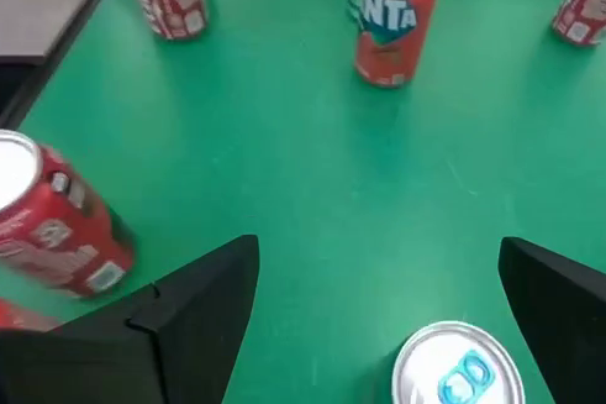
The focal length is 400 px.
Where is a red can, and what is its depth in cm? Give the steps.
Position in the image: (36, 213)
Opposite edges: (13, 268), (60, 155)
Size in pixels = √((60 − 13)² + (268 − 155)²) = 122 px
Actual size ≈ 6.5 cm
Distance from the camera = focal length × actual size ÷ size in pixels = 400 × 6.5 ÷ 122 = 21.3 cm
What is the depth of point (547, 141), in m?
0.393
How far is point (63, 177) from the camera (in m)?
0.216
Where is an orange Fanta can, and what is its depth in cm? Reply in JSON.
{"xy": [391, 16], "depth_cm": 33.6}
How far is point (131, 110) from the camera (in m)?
0.375
